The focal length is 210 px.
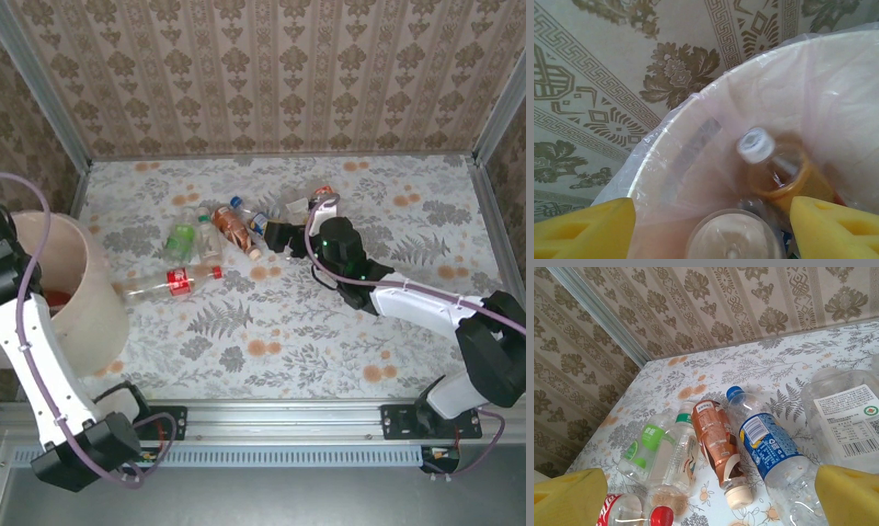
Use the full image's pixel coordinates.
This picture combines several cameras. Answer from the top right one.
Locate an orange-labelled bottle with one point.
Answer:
(771, 167)

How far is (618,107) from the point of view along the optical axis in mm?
163

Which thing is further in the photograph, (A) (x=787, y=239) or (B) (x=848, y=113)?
(A) (x=787, y=239)

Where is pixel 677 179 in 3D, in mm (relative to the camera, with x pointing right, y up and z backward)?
(-23, -38, -161)

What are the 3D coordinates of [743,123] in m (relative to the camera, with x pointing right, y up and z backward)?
(0.030, 0.005, -0.183)

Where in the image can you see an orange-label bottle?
[782, 173]

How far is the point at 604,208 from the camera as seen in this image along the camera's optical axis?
8.1 centimetres

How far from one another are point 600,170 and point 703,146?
0.409 feet

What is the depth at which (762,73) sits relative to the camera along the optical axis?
149mm

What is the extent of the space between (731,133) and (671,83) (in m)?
0.064

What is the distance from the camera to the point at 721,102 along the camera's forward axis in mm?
151

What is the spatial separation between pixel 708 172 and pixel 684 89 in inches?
2.94

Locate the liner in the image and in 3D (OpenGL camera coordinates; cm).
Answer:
(658,162), at (-3.3, -2.1, -13.6)

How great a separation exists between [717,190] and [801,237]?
123mm

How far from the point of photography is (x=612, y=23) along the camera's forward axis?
11.5 cm

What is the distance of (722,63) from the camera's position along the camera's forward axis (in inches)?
6.74

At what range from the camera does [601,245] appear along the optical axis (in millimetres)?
67

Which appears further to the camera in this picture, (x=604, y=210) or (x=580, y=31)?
(x=580, y=31)

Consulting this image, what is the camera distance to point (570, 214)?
0.248ft

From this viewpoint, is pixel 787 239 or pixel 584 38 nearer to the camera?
pixel 584 38
